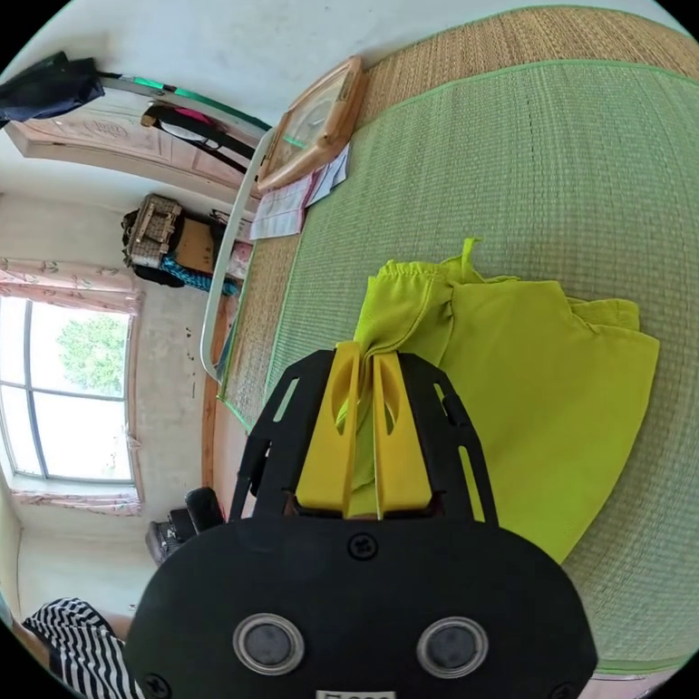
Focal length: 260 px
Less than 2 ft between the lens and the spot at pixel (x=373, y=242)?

Yes

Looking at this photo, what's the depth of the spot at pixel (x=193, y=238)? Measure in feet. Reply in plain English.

The spot at pixel (x=193, y=238) sits about 6.5 ft away.

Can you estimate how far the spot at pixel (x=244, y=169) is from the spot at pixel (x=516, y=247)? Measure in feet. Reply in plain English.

They're about 4.3 ft apart.

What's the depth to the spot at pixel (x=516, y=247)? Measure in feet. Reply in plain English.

Estimated at 0.8 ft.

